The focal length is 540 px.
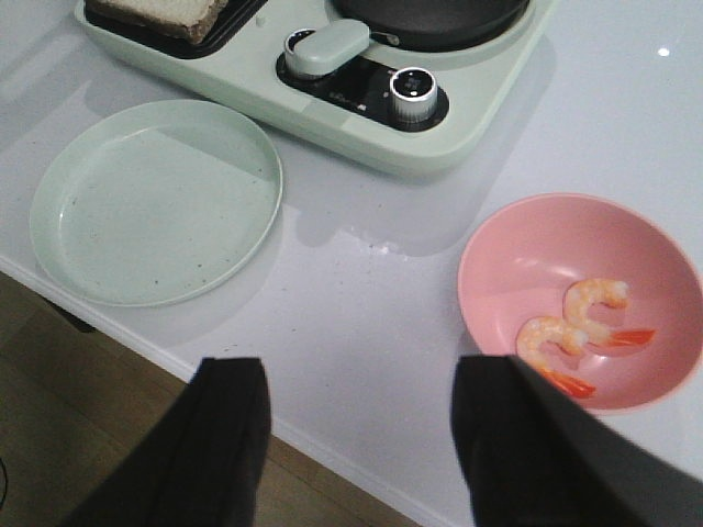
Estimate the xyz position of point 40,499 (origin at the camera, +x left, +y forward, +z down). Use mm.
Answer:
(593, 1048, 478)

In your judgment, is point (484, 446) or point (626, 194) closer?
point (484, 446)

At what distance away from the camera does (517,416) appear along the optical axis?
0.303 feet

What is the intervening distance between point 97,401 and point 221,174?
2.988 feet

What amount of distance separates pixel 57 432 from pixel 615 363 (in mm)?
1127

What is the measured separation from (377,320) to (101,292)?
0.193m

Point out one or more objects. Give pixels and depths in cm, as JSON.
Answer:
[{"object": "pink bowl", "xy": [527, 264], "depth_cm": 35.6}]

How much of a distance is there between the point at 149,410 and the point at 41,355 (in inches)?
11.52

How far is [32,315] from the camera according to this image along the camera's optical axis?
1.245 meters

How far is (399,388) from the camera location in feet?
1.125

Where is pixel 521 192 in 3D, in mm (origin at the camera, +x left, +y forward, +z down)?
(-130, 409, -44)

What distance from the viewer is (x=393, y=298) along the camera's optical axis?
1.223 ft

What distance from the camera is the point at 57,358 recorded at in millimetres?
1190

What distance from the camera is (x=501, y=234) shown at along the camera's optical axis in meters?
0.337

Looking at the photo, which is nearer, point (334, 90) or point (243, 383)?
point (243, 383)

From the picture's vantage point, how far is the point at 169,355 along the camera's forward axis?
1.181ft

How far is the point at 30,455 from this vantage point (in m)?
1.091
